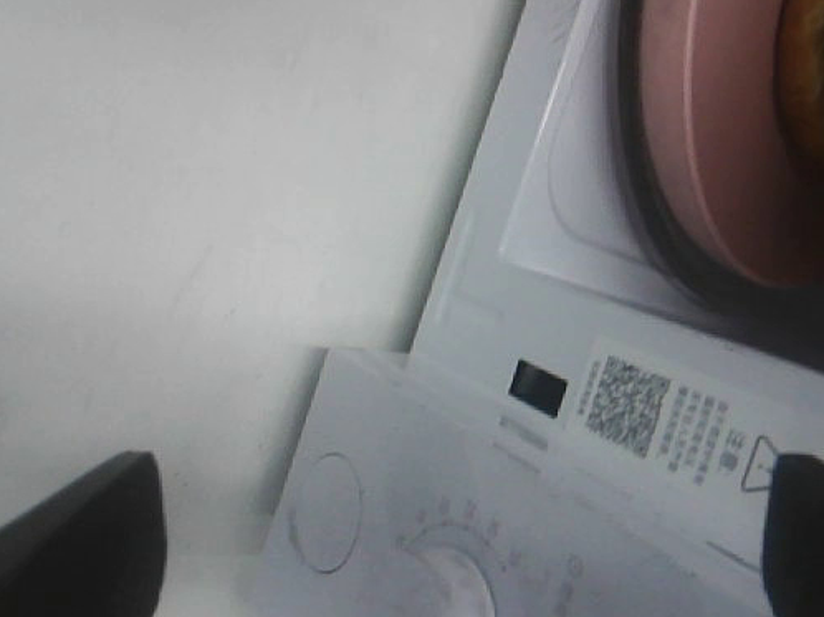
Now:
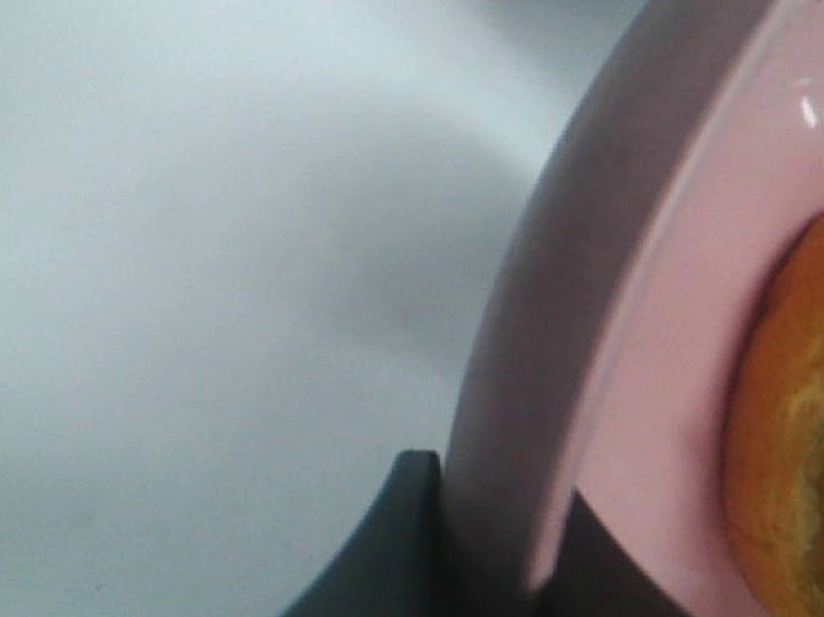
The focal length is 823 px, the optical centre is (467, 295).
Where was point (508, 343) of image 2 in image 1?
moved
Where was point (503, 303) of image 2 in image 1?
moved
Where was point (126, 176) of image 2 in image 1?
out of view
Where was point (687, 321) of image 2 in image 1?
out of view
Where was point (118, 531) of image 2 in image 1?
out of view
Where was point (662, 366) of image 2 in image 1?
out of view
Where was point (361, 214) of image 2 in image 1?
out of view
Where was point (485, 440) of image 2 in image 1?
moved
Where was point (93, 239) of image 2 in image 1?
out of view
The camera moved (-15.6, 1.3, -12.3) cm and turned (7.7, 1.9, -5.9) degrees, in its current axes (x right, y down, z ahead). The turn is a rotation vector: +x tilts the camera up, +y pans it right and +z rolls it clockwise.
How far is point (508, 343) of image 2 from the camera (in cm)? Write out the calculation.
In image 1: it moved, so can't triangulate
Estimated depth ≈ 8.4 cm
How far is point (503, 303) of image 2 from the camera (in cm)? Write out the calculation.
In image 1: it moved, so can't triangulate
Estimated depth ≈ 8.7 cm
